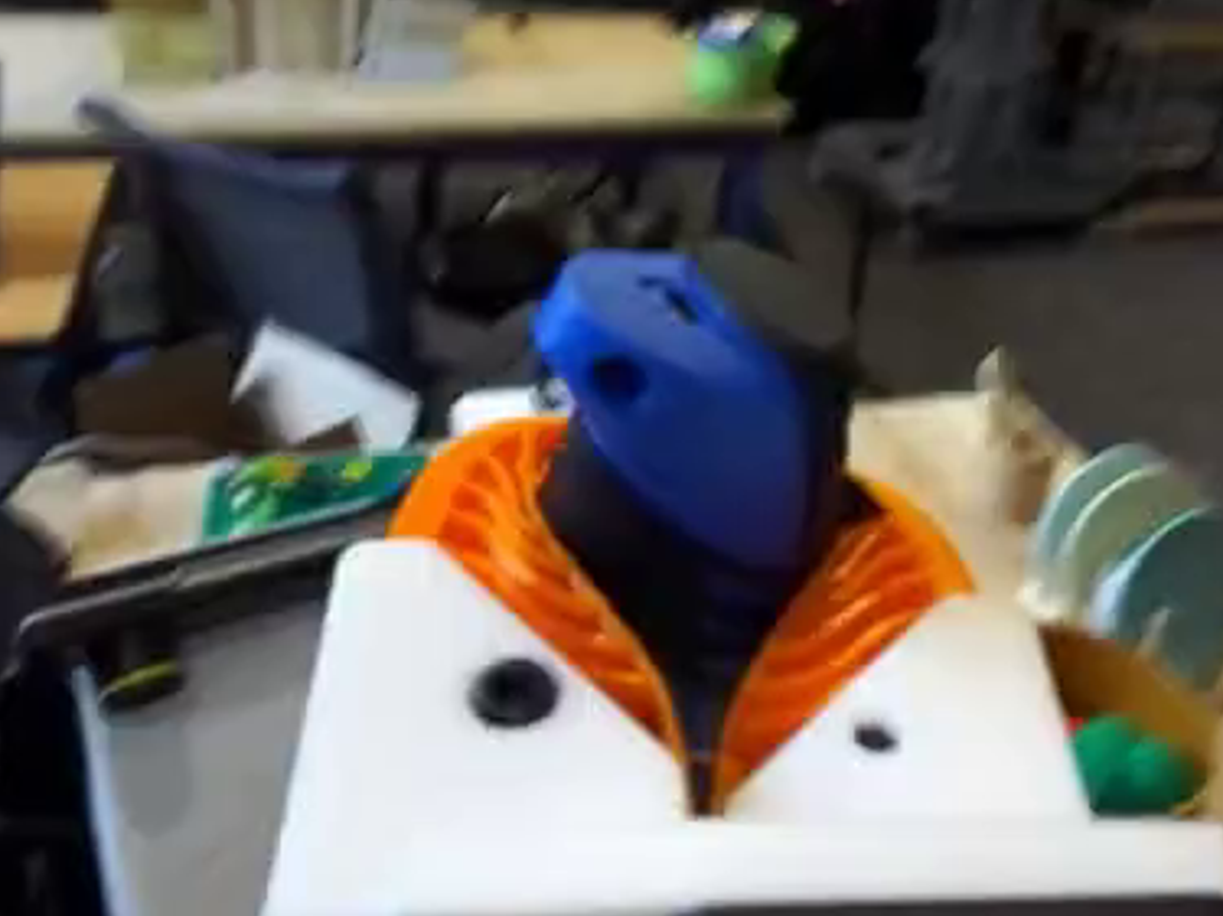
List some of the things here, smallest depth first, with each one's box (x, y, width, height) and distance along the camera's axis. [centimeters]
green ball: [1119, 737, 78, 78]; 54.5 cm
green ball: [1070, 714, 71, 98]; 56.2 cm
black office chair: [78, 98, 454, 309]; 147.5 cm
green ball: [688, 46, 62, 62]; 241.4 cm

